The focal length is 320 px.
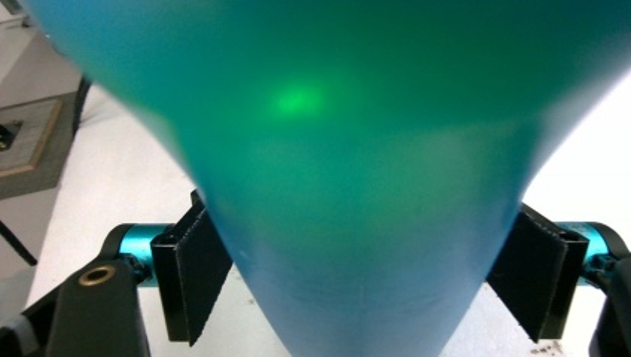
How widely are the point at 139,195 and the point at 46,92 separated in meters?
1.897

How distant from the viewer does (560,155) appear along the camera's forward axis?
0.196m

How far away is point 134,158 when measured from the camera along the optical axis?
0.239 meters

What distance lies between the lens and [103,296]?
5.4cm

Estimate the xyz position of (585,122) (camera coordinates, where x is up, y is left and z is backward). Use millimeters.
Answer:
(36, -177, -210)

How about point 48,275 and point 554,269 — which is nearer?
point 554,269

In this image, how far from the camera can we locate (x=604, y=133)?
0.202 meters

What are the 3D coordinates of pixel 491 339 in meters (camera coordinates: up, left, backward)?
(-0.071, -0.077, -0.140)

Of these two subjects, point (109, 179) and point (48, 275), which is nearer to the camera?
point (48, 275)

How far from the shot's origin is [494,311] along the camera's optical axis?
0.482 feet

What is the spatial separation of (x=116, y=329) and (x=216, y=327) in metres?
0.123

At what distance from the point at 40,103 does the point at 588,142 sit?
1.984 meters

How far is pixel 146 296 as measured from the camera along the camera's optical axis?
17.2 cm

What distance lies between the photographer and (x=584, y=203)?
17.5cm

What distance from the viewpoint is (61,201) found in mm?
221

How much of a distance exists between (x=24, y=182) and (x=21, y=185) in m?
0.015

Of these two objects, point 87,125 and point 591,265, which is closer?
point 591,265
